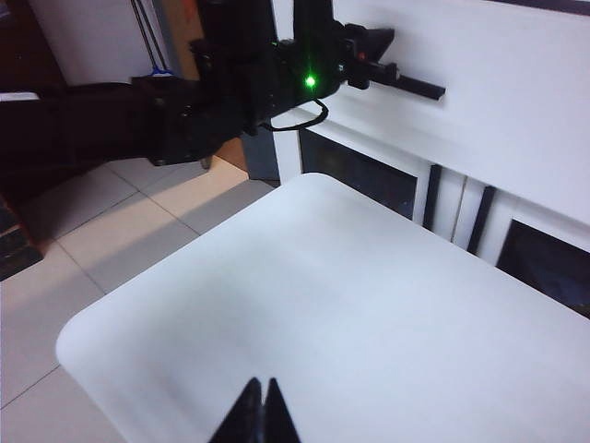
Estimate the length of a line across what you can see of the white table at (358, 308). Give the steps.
Physical size ≈ 60.5 cm
Endpoints: (85, 308), (569, 308)
Size in pixels = 569 − 85 = 484 px
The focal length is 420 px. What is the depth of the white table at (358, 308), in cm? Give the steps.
Depth = focal length × physical size ÷ size in pixels = 420 × 60.5 ÷ 484 = 52.5 cm
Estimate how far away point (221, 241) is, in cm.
62.7
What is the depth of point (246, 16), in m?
0.324
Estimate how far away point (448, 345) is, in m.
0.476
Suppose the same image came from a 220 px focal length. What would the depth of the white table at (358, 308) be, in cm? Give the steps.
Depth = focal length × physical size ÷ size in pixels = 220 × 60.5 ÷ 484 = 27.5 cm
